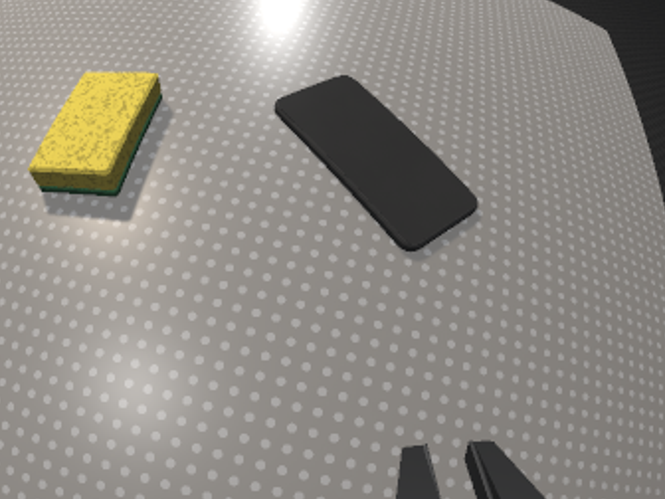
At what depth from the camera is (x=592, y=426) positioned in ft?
0.75

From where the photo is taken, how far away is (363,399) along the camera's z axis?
0.714 ft

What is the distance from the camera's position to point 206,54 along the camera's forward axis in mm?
331

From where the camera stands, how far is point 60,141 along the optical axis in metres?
0.24

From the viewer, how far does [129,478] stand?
18.0cm

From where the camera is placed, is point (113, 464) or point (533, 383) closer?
point (113, 464)

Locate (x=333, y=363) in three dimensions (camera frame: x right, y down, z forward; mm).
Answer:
(0, 58, 225)

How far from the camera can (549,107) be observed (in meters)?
0.37

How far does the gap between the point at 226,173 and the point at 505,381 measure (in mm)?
209

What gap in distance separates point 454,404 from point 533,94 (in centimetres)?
30.2

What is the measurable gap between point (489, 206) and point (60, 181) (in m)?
0.28

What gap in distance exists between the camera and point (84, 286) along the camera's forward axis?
0.23 meters

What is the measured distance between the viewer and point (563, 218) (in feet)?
0.99

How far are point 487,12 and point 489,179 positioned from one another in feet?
0.87

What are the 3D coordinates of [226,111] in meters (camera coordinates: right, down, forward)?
(-0.073, -0.098, 0.300)
